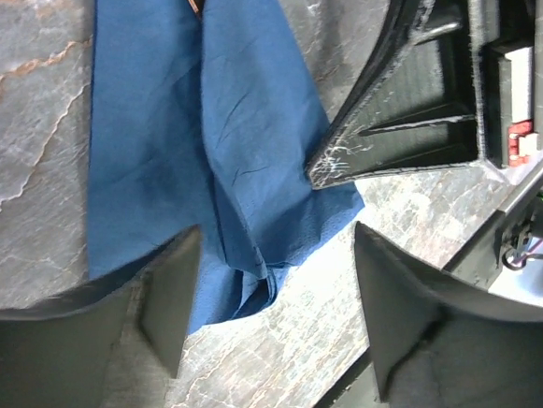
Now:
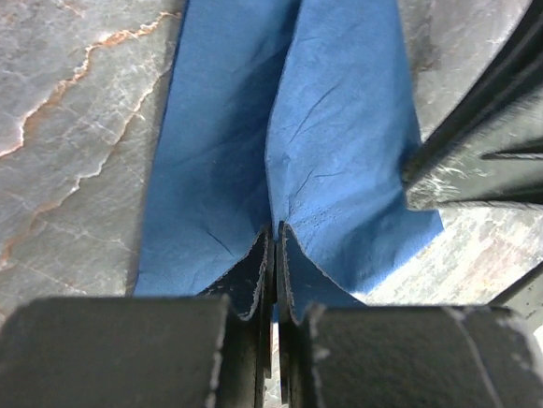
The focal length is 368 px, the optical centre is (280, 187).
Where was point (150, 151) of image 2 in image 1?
[71, 169]
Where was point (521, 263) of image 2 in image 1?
[446, 247]
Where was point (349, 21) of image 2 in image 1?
[244, 40]
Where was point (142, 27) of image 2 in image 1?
[51, 56]
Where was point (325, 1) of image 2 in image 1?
[220, 25]
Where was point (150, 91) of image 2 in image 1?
[66, 113]
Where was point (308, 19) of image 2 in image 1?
[207, 41]
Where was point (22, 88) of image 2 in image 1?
out of view
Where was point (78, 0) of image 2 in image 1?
out of view
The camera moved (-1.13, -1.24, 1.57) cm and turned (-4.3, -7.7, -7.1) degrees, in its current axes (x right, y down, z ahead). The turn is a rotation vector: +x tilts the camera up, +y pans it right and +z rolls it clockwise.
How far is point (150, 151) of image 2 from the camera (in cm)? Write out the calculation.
Same point in image 1: (71, 169)
Lens distortion: small
Corrected for the turn = (71, 169) rotated by (4.3, 7.7, 7.1) degrees = (136, 122)
Disparity in y = 122 − 151 = -29 px
Pixels from centre = 122 − 187 = -65 px
Depth = (focal length × move down − pixels from centre × move ahead) / disparity = (368 × (-1.24) − (-65) × 1.57) / (-29) = (-456.32 − (-102.05)) / (-29) = -354.27 / (-29) = 12.2 cm
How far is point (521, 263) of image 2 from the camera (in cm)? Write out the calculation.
Same point in image 1: (446, 247)
Lens distortion: small
Corrected for the turn = (446, 247) rotated by (4.3, 7.7, 7.1) degrees = (499, 247)
Disparity in x = 499 − 521 = -22 px
Pixels from centre = 499 − 280 = 219 px
Depth = (focal length × move right − pixels from centre × move ahead) / disparity = (368 × (-1.13) − 219 × 1.57) / (-22) = (-415.84 − 343.83) / (-22) = -759.67 / (-22) = 34.5 cm
